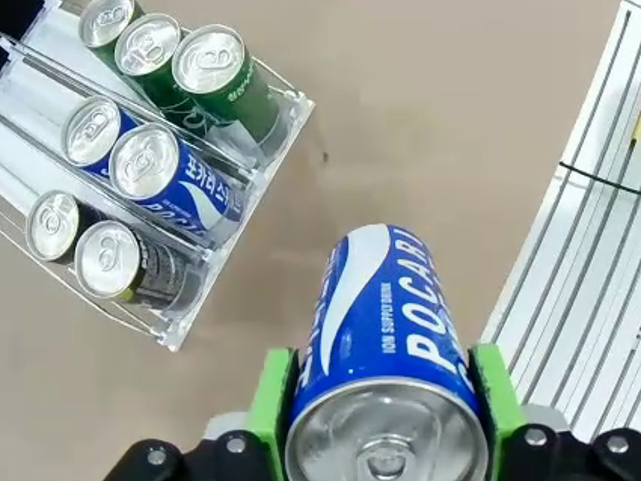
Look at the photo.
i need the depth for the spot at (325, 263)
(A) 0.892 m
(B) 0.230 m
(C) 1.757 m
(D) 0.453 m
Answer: (D)
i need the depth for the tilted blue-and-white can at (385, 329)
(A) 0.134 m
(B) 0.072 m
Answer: (A)
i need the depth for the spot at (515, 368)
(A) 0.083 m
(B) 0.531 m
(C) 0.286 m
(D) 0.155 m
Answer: (B)
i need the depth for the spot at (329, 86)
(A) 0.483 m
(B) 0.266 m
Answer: (A)
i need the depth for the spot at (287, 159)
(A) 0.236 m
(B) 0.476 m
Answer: (B)
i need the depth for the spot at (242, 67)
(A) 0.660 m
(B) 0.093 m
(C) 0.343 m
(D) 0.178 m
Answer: (C)
